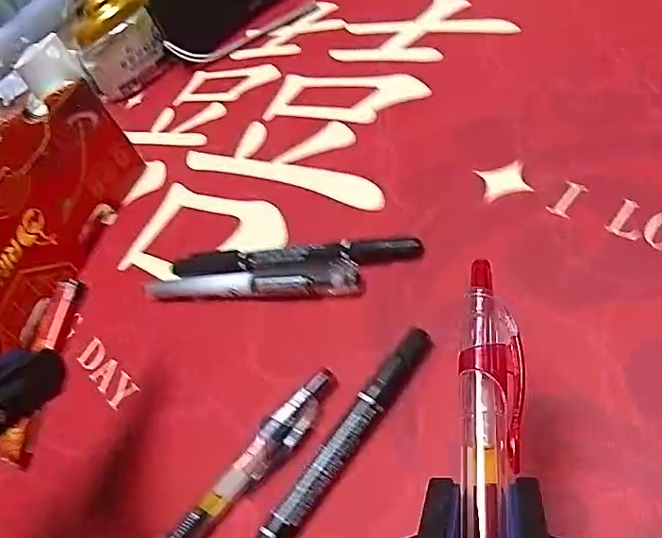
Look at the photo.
Where in the image do you see a red pen, and how far from the camera (in mm)? Write "unknown" for anything that's not in the picture.

491,445, 117 mm

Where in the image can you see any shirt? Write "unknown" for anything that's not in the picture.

unknown

Locate a silver pen and estimate the distance from the camera (mm). Write "unknown" for anything that's not in the picture.

254,287, 261 mm

What's the depth to the spot at 409,387?

200 mm

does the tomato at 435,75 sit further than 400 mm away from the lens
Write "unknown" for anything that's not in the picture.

unknown

